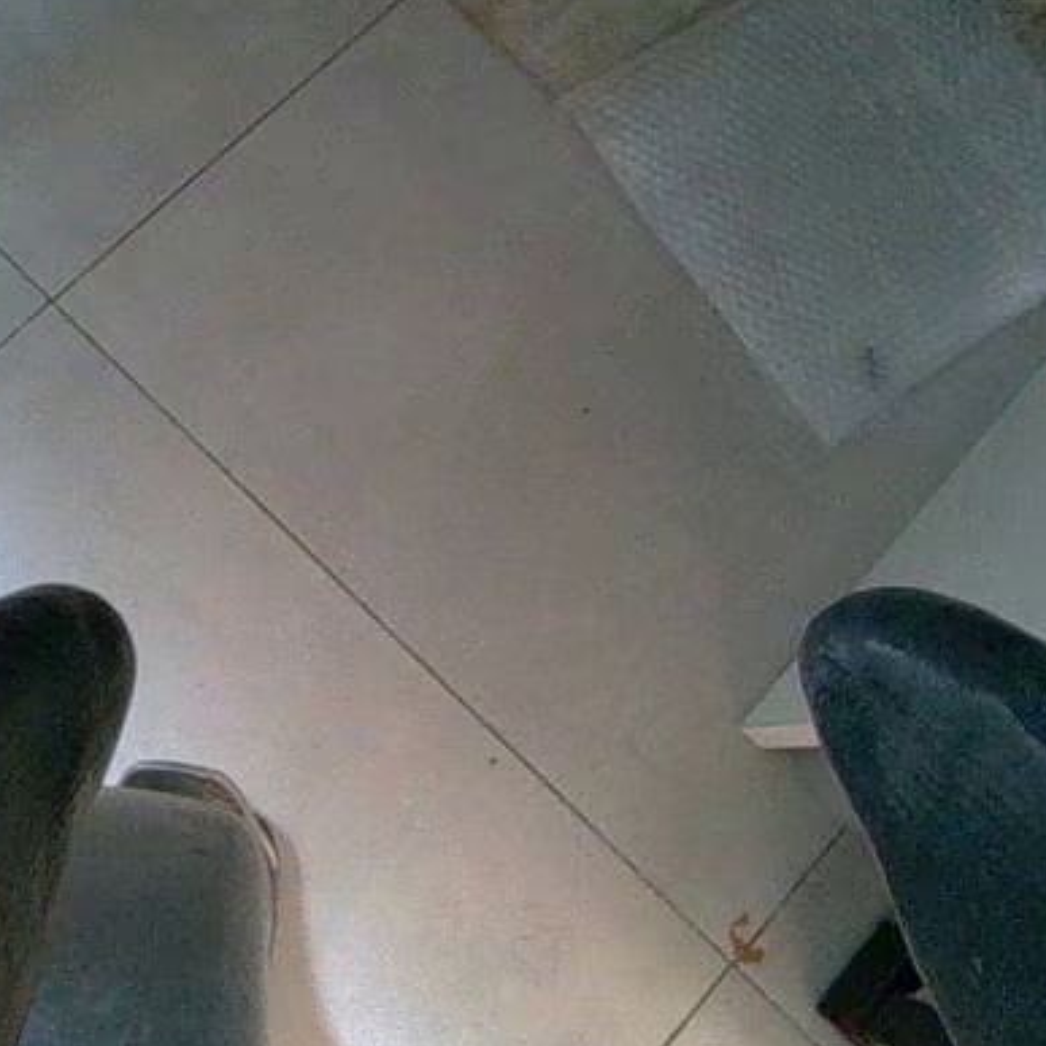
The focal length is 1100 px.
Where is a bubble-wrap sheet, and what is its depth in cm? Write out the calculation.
Position in the image: (850, 155)
Edge pixels: (747, 3), (980, 338)
Size in pixels = sqrt((980 - 747)^2 + (338 - 3)^2) = 408 px
Actual size: about 28.1 cm
Distance from the camera = focal length * actual size / size in pixels = 1100 * 28.1 / 408 = 75.8 cm
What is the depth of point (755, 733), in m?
0.666
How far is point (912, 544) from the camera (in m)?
0.674
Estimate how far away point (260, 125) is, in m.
0.705
